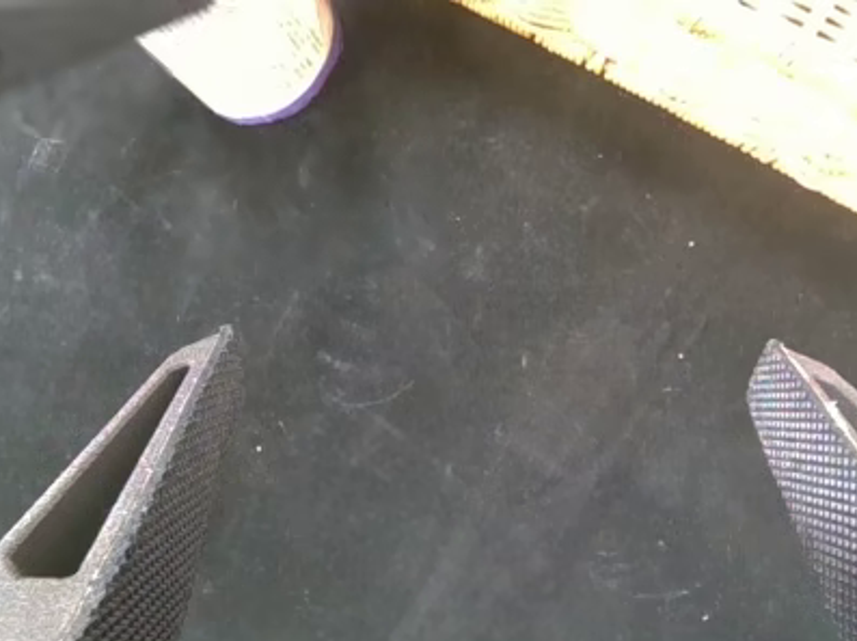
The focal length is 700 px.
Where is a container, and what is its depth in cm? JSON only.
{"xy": [266, 55], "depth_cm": 24.1}
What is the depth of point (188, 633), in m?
0.281
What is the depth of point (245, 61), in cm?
23.9
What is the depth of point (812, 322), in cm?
23.8
